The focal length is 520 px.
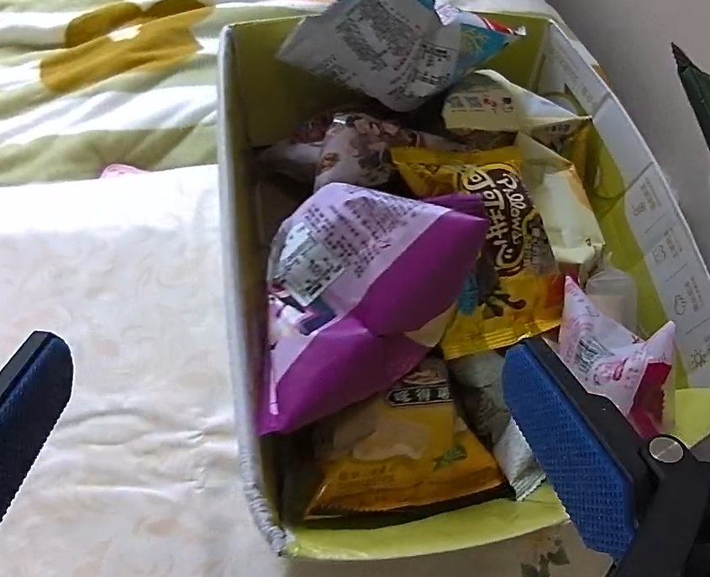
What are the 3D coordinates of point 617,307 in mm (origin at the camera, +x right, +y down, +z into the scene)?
(139, 16, 250)

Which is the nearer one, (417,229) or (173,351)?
(417,229)

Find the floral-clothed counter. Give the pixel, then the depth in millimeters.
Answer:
[89,351], 304 millimeters

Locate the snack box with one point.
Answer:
[690, 301]

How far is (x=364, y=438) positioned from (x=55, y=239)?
0.269 metres

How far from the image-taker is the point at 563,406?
9.3 centimetres

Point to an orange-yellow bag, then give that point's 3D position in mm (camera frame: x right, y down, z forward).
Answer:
[400,460], at (21, 77, 222)

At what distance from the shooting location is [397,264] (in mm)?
198

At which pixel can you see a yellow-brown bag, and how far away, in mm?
[501, 250], 253 mm

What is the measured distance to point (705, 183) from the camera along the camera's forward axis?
0.738 m

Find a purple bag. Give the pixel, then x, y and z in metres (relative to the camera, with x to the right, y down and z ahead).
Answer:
(366, 284), at (0.005, -0.002, 0.206)

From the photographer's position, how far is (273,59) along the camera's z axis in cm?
30.9

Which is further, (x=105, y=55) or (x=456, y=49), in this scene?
(x=105, y=55)

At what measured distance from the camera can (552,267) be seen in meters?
0.260

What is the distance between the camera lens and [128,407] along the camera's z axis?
11.54 inches

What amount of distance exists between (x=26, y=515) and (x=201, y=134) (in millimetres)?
500

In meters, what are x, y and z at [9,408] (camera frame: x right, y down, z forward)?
(-0.060, 0.025, 0.077)

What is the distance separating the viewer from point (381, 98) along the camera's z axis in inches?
11.24

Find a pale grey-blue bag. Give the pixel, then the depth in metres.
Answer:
(383, 49), 0.252 metres

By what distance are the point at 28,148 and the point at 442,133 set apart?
547 mm

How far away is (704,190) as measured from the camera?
0.742 metres

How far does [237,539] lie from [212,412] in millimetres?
81

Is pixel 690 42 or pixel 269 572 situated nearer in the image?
pixel 269 572
